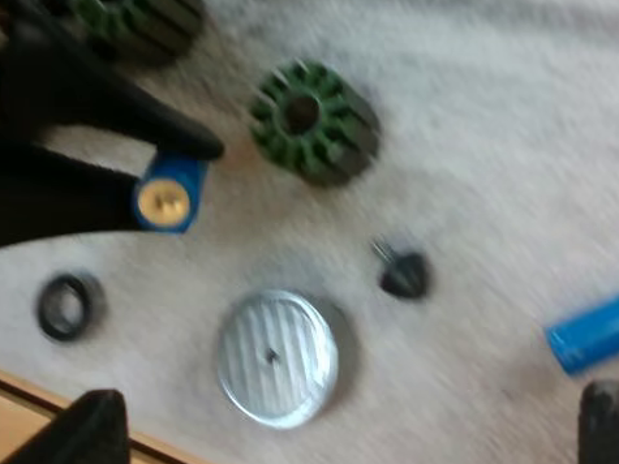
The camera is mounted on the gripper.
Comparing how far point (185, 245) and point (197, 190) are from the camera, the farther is point (185, 245).
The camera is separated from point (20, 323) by 36.0 cm.
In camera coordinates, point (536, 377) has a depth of 28.2 cm.
